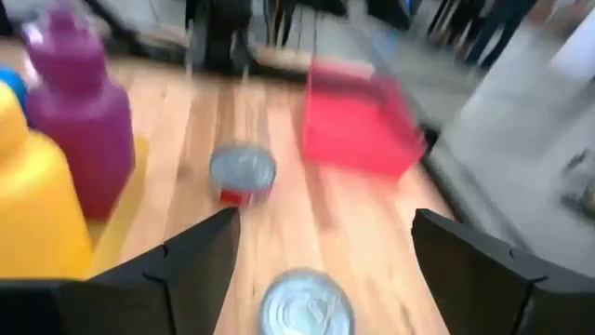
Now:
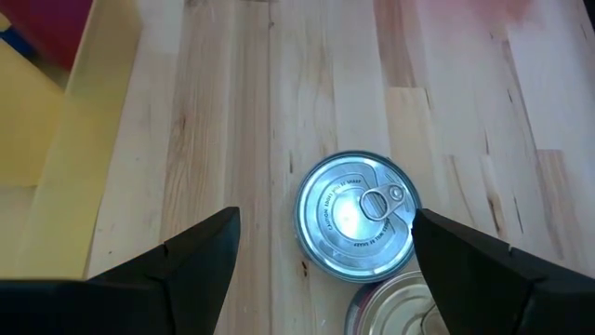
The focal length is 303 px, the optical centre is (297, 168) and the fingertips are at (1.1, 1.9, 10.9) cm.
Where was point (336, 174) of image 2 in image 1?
[289, 295]
